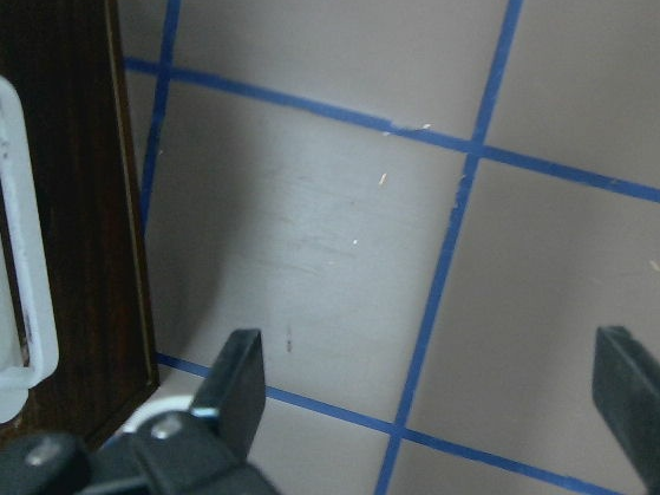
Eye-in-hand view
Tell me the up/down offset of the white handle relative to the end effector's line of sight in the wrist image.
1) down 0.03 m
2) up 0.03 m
2
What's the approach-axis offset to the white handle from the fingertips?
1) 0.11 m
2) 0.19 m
1
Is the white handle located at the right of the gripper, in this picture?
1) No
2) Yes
1
